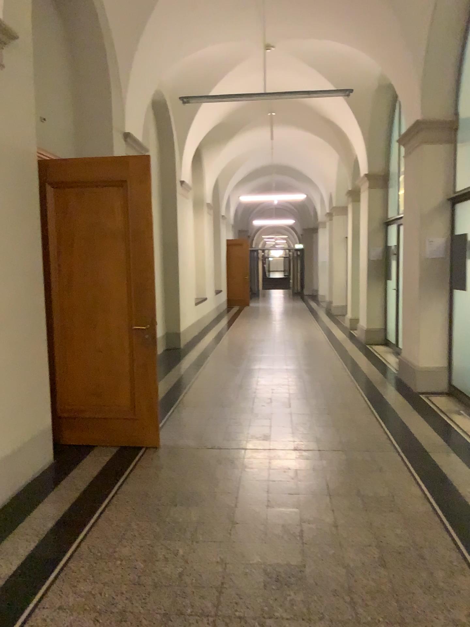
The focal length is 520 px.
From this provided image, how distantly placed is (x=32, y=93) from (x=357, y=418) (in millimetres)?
3791

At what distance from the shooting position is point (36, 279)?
3760 millimetres

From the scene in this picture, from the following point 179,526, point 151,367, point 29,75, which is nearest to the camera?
point 179,526

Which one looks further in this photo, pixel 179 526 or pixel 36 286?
pixel 36 286

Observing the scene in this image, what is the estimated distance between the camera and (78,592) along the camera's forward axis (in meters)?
2.41

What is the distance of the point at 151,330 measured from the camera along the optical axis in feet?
14.0

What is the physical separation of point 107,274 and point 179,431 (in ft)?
5.07

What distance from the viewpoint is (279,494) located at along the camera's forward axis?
338 centimetres

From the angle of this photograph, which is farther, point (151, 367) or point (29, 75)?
point (151, 367)

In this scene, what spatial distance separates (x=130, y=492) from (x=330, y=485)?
134cm

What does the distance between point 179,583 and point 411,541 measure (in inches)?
50.1

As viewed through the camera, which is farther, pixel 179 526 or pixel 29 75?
pixel 29 75

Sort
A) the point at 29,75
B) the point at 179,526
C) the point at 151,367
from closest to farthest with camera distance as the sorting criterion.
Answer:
the point at 179,526, the point at 29,75, the point at 151,367

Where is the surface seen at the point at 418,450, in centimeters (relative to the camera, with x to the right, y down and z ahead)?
(144, 110, 412)

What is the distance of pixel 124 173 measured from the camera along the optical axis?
162 inches

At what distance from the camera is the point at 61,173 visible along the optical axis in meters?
4.23

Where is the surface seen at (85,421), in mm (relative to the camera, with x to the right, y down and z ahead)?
(-1260, 919, 4375)

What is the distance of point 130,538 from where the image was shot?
9.44ft

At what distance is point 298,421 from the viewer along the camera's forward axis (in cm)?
485

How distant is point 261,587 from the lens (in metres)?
2.44

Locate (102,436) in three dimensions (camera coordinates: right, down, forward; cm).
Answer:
(-111, 104, 436)

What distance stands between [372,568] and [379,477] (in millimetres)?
1120

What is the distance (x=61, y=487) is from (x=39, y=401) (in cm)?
64
